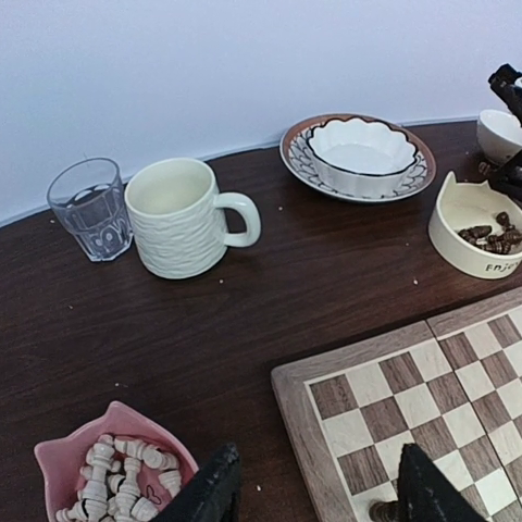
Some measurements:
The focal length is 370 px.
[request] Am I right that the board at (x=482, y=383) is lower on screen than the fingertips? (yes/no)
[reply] No.
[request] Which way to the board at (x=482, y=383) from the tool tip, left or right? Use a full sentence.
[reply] Compared with the jaws, the board is off to the right.
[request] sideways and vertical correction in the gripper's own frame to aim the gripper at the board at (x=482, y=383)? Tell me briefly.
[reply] You'd move 0.14 metres to the right and 0.12 metres down.
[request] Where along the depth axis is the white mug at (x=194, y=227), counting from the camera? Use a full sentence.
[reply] Measured from the camera, the white mug at (x=194, y=227) is 0.32 metres away.
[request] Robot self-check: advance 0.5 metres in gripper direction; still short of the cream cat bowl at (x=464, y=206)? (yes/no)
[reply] No.
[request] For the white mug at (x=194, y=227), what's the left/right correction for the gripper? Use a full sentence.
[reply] Measured sideways from the fingers, the position of the white mug at (x=194, y=227) is 0.11 metres to the left.
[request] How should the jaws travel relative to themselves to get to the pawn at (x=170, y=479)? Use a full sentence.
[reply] The arm brings its fingertips to the pawn at (x=170, y=479) by translating the gripper 0.11 metres to the left, 0.14 metres down and 0.07 metres forward.
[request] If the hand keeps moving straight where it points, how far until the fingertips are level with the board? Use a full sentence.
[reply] The board lies ahead of the gripper tips, along the gripper axis, by 0.16 metres.
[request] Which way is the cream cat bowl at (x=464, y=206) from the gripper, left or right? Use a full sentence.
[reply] With the gripper as reference, the cream cat bowl at (x=464, y=206) sits to the right.
